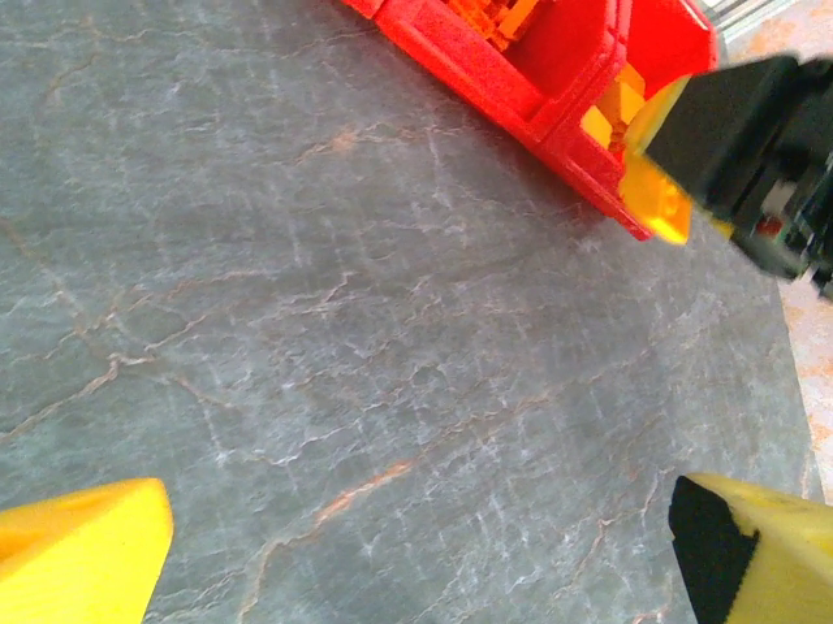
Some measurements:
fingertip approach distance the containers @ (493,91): 24.9 cm
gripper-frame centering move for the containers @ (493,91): right 4.3 cm, then up 5.9 cm
